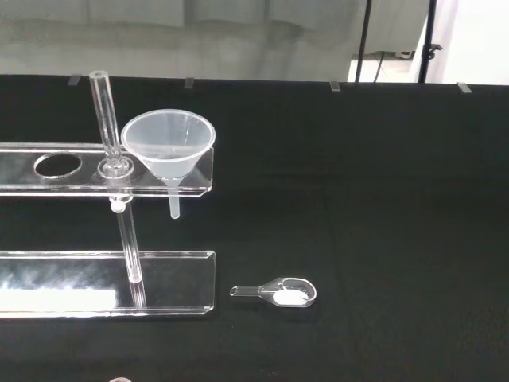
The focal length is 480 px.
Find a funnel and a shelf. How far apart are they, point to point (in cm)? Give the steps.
Funnel: pixel (169, 143), depth: about 51.1 cm
Shelf: pixel (12, 170), depth: about 49.1 cm
Gap across the image: about 15.5 cm
Depth gap = 51.1 - 49.1 = 2.0 cm
Distance = sqrt(gap across the image^2 + depth gap^2) = sqrt(15.5^2 + 2.0^2) = 15.6 cm
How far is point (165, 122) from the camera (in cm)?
50.3
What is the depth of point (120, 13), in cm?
131.4
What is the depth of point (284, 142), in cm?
87.7
